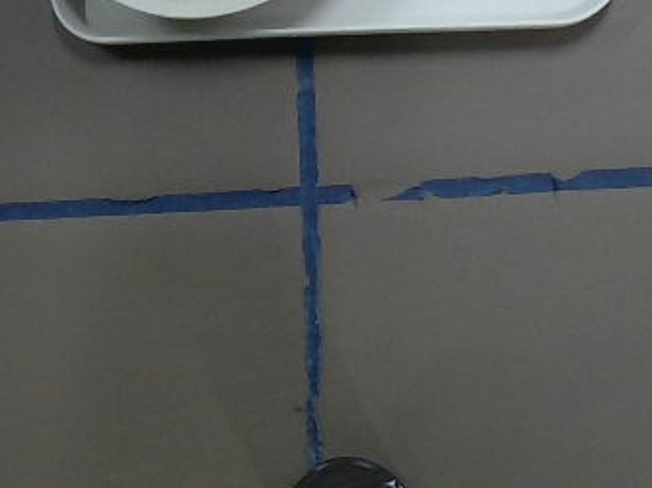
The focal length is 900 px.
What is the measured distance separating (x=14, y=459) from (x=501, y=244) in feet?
0.928

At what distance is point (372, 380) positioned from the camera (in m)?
0.459

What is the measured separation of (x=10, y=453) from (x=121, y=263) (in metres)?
0.119

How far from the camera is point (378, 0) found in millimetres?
472

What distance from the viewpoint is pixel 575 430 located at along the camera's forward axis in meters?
0.440

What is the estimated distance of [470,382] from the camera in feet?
1.478

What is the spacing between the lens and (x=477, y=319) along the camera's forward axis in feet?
1.485

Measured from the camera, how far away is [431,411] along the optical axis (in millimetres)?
453

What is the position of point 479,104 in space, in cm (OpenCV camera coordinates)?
(7.9, -7.2, 46.1)

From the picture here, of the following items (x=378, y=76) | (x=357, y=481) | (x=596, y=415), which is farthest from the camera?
(x=378, y=76)

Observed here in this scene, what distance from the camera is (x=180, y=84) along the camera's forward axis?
490 millimetres

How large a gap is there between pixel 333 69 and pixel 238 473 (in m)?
0.217

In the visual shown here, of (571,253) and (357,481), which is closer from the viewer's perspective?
(357,481)

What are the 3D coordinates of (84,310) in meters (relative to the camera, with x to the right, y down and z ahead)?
(-0.131, 0.036, 0.488)

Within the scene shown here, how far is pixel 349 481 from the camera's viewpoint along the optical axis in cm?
40.9

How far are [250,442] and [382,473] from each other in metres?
0.073

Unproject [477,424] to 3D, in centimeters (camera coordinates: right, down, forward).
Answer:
(7.5, 8.9, 44.8)

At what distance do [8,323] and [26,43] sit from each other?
15.9 cm

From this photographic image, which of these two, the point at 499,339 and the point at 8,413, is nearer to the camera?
the point at 499,339

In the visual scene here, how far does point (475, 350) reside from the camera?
0.451 meters

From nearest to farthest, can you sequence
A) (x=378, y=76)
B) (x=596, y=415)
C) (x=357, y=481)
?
(x=357, y=481), (x=596, y=415), (x=378, y=76)

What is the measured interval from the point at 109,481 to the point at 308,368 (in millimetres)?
122

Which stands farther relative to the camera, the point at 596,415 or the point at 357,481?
the point at 596,415
